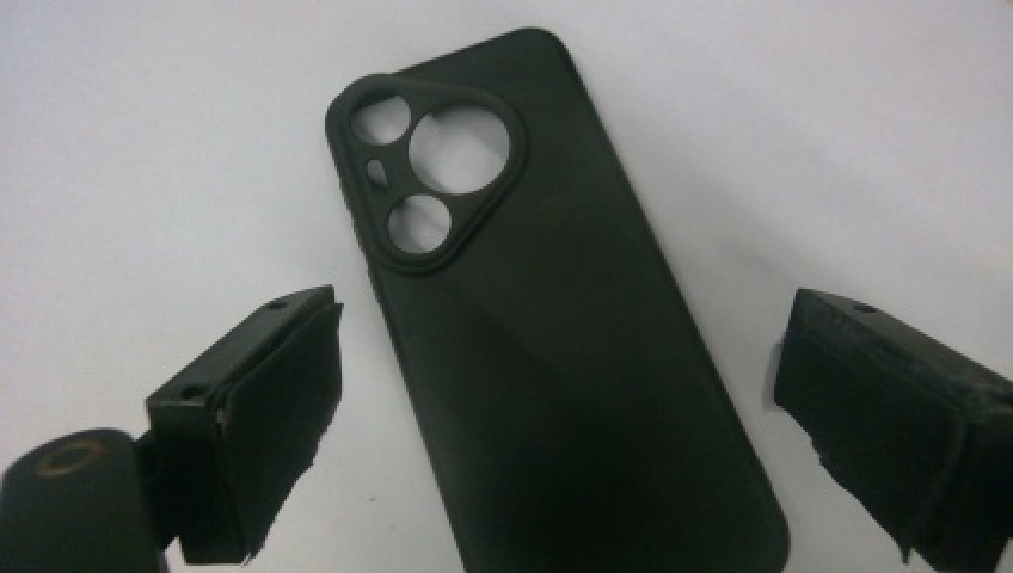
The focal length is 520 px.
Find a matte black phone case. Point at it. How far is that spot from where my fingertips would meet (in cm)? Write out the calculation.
Where the fingertips would meet: pixel (546, 315), depth ≈ 11.2 cm
Matte black phone case: pixel (600, 471), depth ≈ 12.6 cm
Forward = object depth − fingertip depth = 12.6 − 11.2 = 1.4 cm
Right of the fingertips ≈ 1.4 cm
Down from the fingertips ≈ 3.9 cm
Total distance = √(forward² + right² + down²) = √(1.4² + 1.4² + 3.9²) = 4.4 cm
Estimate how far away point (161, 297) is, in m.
0.152
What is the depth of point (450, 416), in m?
0.131
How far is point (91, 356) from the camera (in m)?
0.149
